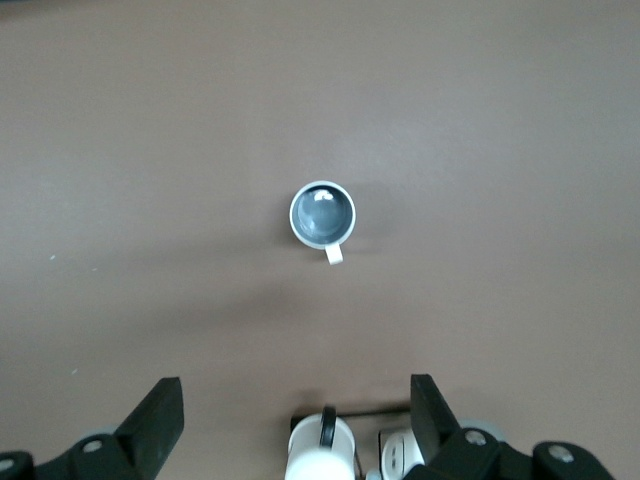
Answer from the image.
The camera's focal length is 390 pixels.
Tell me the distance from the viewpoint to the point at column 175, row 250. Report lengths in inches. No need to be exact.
I'd say 23 inches.
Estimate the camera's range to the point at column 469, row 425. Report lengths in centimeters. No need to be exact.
It's roughly 62 centimeters from the lens.
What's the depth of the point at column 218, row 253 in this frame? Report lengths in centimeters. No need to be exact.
Roughly 59 centimeters.
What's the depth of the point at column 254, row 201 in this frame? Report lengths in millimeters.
Roughly 575 millimeters from the viewpoint.
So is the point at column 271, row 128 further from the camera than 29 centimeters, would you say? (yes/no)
yes
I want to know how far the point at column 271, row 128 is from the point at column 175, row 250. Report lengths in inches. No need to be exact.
I'd say 9 inches.
